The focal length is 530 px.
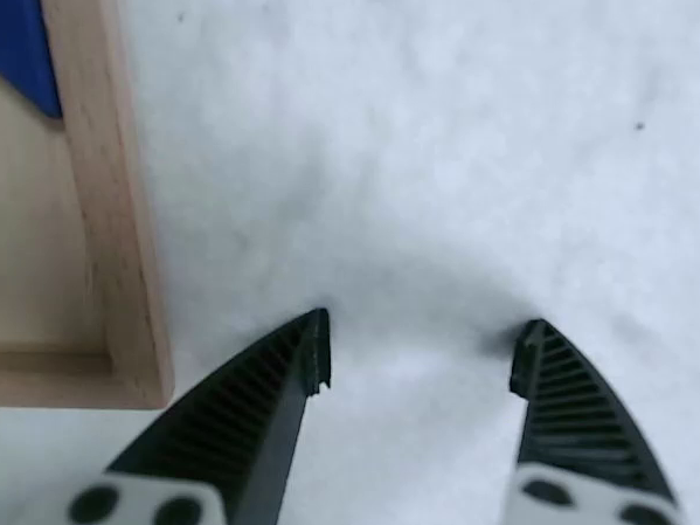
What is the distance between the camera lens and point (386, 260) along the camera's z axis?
0.114 m

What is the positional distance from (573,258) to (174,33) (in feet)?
0.300

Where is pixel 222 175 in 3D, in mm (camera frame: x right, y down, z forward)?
(-26, -18, 108)

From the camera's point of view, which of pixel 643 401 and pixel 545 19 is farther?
pixel 643 401

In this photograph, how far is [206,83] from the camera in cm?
10.1

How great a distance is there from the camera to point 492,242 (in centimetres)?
11.2

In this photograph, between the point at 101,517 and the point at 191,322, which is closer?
the point at 101,517

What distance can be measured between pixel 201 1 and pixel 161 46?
0.44 inches

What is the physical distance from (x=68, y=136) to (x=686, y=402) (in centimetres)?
14.6

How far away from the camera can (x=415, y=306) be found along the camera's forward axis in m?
0.118

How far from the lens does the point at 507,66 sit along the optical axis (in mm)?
99

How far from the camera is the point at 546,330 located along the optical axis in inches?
4.42

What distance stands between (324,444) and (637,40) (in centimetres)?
11.1

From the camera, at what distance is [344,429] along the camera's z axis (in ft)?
0.430

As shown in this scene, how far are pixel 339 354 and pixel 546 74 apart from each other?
2.89 inches

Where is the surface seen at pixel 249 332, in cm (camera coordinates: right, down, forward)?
(-2.3, 1.6, 12.1)

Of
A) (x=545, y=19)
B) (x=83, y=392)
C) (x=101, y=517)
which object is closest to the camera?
(x=101, y=517)

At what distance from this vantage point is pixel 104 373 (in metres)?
0.119

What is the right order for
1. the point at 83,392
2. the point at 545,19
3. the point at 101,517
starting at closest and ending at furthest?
the point at 101,517 < the point at 545,19 < the point at 83,392

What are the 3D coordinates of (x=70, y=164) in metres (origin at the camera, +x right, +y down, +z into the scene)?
(-0.056, -0.020, 0.106)

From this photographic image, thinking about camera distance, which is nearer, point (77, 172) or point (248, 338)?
point (77, 172)

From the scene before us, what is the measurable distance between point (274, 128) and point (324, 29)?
0.020 m

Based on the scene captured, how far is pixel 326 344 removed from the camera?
0.116m
